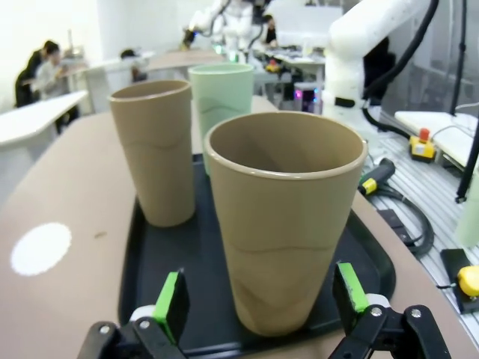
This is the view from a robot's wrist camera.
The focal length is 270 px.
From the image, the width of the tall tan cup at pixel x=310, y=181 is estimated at 3 inches.
